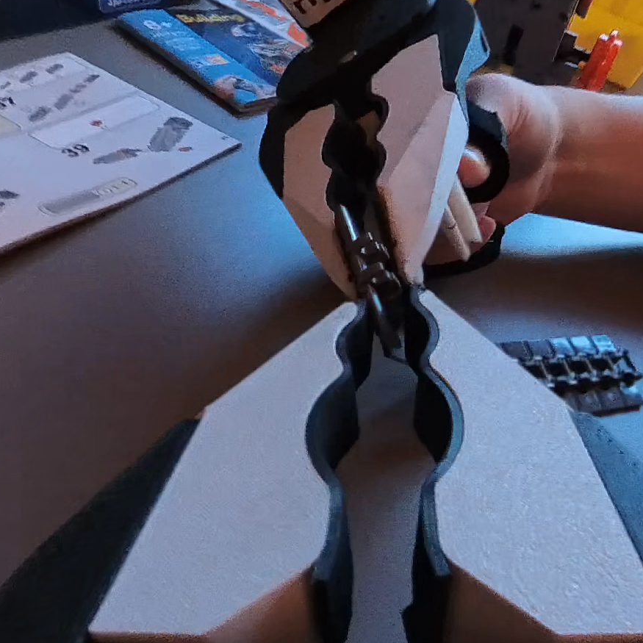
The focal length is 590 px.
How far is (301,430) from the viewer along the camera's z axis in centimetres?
9.2

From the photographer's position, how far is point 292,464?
0.086 meters

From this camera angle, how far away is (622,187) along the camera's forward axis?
298mm

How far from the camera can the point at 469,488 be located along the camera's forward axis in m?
0.079

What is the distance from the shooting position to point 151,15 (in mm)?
422

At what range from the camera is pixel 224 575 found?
7.1cm

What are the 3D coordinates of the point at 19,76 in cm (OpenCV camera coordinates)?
(-15.7, -12.9, 35.0)

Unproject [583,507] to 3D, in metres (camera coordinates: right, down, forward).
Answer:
(0.035, 0.025, 0.074)

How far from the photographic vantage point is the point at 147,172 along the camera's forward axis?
30.7 cm

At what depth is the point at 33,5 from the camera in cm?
38.0

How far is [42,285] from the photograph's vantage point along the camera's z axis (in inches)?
9.67
